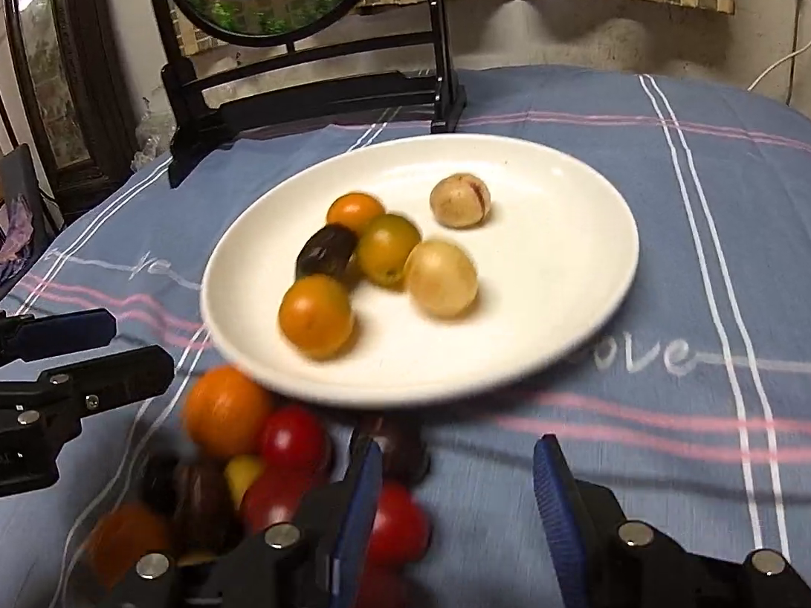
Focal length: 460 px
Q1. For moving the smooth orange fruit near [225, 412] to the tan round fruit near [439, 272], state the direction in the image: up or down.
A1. Up

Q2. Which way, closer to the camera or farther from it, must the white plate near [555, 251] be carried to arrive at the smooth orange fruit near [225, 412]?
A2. Closer

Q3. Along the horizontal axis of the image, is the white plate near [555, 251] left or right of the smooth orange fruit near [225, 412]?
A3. Right

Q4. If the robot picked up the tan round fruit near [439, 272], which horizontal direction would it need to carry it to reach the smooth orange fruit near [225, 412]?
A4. Left

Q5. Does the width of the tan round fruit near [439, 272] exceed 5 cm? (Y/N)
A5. N

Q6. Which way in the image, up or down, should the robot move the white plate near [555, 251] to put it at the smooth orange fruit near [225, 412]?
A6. Down

